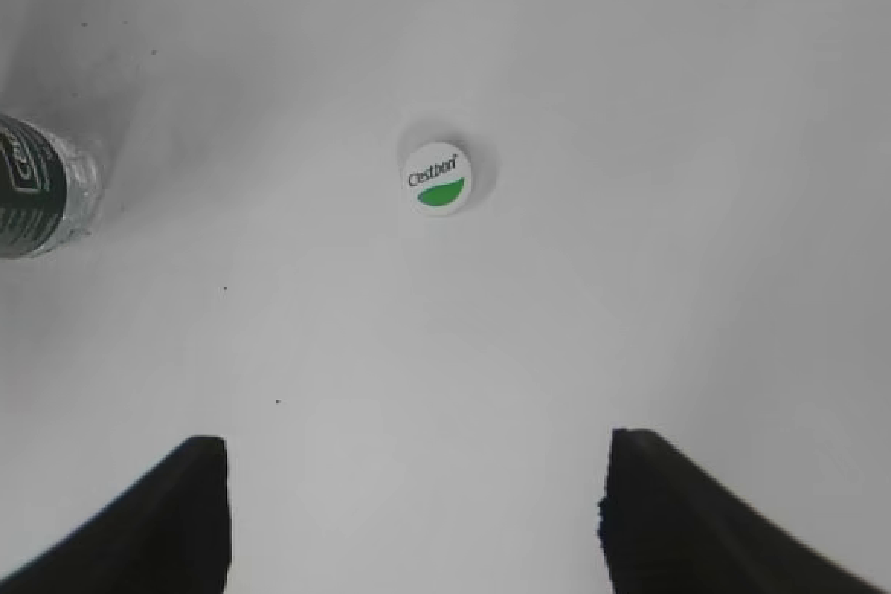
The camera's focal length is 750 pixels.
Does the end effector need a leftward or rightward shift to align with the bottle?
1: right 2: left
2
